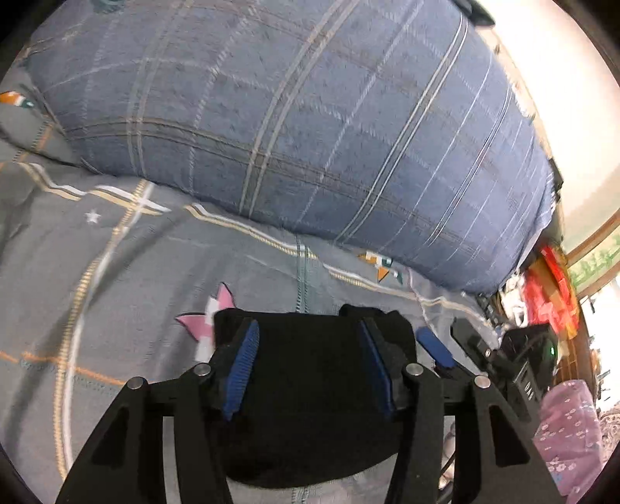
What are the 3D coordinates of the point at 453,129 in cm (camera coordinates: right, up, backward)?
(21.1, 18.8, -25.9)

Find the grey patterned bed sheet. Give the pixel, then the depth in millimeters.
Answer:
(116, 271), 167 millimeters

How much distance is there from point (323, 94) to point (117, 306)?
0.955 ft

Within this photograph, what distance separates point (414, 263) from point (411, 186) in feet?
0.58

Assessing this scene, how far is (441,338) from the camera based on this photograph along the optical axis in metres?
0.36

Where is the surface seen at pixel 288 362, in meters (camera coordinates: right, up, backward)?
(-0.014, -0.073, -0.160)

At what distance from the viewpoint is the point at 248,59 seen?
6.80 inches

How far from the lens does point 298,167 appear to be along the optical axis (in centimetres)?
26.5

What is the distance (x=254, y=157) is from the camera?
0.808ft

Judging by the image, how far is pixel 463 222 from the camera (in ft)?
1.22

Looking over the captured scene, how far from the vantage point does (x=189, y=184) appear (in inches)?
10.02

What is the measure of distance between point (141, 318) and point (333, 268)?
0.817 feet

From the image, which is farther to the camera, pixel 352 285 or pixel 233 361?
pixel 352 285

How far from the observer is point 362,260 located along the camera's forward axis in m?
0.37

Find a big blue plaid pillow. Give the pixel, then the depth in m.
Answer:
(310, 128), 0.237 m

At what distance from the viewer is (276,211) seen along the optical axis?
30.9 cm

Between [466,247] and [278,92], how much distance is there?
44.3 centimetres

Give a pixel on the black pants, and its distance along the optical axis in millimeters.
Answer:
(310,392), 153 millimeters

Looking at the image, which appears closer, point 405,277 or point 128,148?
point 128,148

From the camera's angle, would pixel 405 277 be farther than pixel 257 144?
Yes
